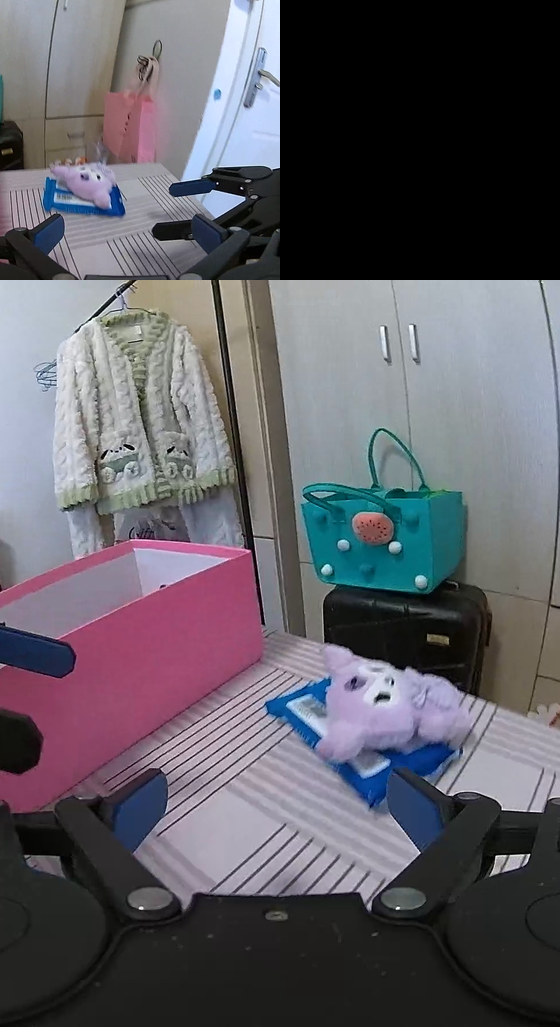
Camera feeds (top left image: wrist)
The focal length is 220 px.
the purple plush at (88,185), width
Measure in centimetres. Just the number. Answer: 9.1
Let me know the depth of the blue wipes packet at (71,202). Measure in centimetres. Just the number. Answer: 31.6
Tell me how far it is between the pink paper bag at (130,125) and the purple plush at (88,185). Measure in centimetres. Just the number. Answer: 55.1
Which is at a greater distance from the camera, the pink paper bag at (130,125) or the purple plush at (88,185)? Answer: pink paper bag
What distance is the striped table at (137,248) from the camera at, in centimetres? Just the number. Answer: 29.3
